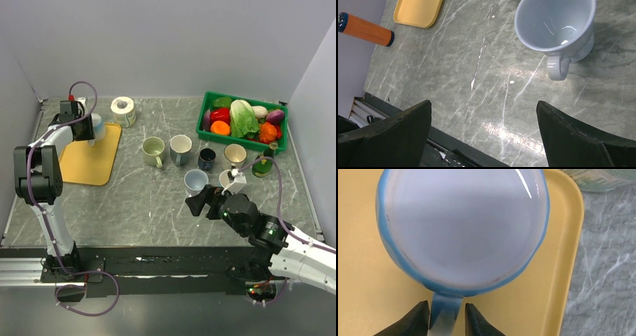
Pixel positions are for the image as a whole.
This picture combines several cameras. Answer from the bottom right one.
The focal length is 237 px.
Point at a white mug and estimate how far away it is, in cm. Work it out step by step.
Pixel: (463, 211)
Edges: (390, 255), (543, 177)
Size in pixels = sqrt((543 - 390)**2 + (255 - 177)**2) = 172 px
True size ~ 7.3 cm
Depth = focal length * true size / size in pixels = 237 * 7.3 / 172 = 10.1 cm
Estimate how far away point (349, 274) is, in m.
0.18
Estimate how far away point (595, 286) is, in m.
0.22
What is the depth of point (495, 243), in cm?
9.8
